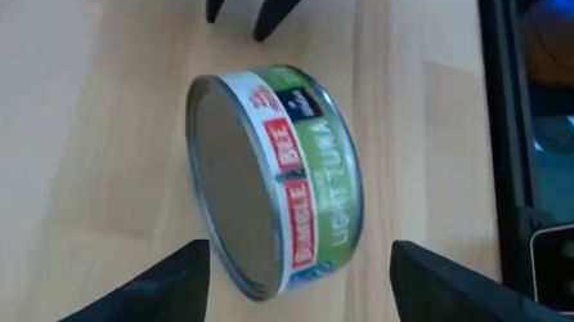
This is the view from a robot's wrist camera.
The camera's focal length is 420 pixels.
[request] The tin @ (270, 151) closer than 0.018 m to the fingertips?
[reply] nope
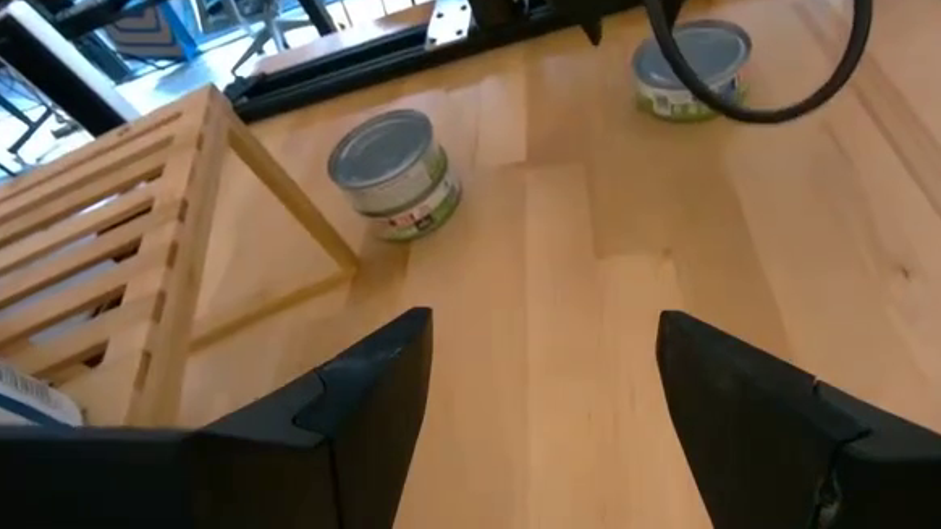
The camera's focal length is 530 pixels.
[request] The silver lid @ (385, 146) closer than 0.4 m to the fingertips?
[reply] yep
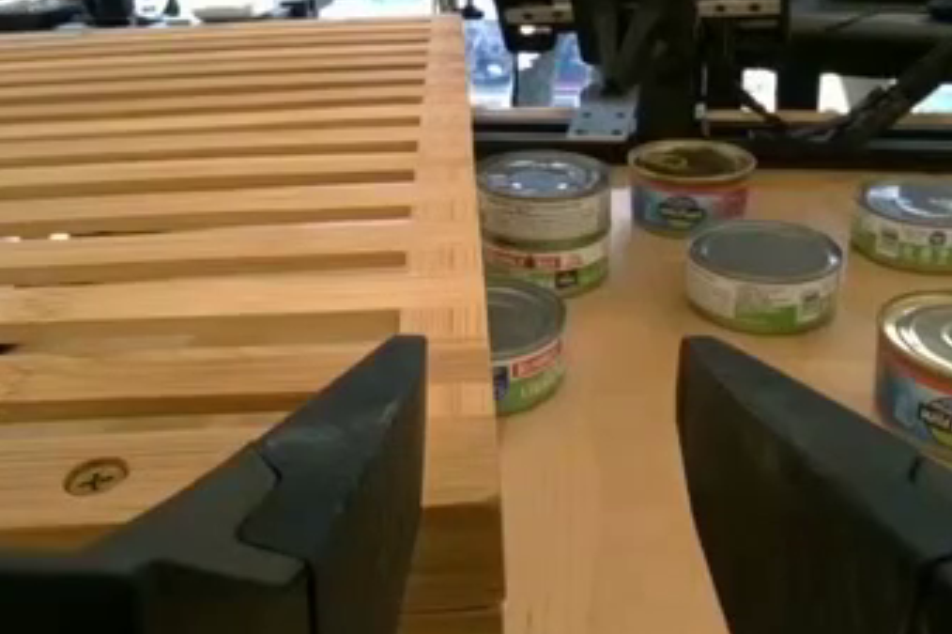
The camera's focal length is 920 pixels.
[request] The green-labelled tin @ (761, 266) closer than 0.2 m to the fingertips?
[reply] nope
